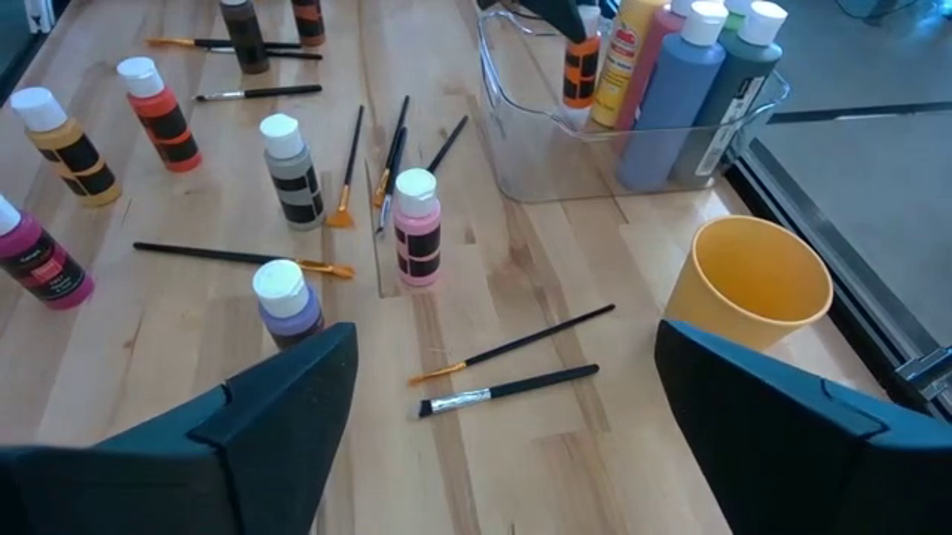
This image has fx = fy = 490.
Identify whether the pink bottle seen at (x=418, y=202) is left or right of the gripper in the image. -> left
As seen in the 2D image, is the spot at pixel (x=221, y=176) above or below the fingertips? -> above
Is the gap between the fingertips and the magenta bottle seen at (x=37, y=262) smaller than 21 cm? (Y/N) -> N
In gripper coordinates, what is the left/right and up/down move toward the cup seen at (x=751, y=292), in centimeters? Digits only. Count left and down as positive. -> (-18.2, 7.9)
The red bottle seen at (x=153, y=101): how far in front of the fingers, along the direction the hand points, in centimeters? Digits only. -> 32.5
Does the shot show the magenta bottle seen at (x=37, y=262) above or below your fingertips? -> above
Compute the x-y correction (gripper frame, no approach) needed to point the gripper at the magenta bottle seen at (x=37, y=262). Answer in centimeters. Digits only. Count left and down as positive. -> (30.4, 5.7)
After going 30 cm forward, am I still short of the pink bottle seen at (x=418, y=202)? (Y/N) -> N
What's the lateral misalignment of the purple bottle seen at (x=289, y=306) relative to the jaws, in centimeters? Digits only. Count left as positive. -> 11.3
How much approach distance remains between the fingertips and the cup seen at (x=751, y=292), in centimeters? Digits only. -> 20.8
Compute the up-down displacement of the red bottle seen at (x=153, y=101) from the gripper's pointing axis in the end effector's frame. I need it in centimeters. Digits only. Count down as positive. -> -4.2
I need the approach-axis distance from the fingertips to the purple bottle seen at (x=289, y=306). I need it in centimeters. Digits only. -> 14.7
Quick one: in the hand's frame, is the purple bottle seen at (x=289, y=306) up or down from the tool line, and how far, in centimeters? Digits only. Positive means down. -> 6.1
